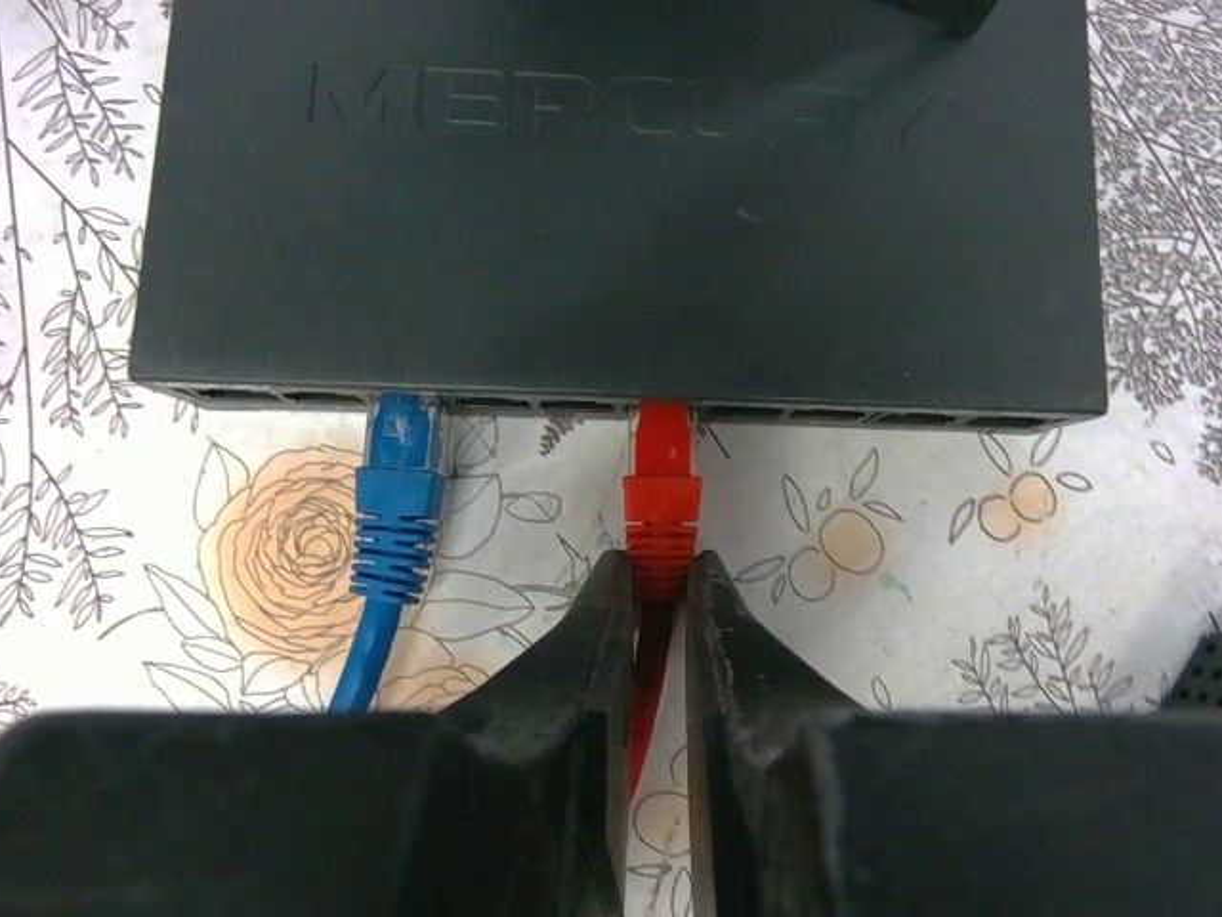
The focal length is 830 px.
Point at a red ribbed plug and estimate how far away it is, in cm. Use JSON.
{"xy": [663, 469], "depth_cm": 13.3}
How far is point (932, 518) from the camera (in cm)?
15.7
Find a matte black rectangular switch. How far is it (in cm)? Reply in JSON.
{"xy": [611, 211], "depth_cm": 13.5}
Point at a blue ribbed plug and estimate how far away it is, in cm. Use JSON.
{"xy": [398, 478], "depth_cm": 13.6}
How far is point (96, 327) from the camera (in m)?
0.154
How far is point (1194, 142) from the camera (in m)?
0.170
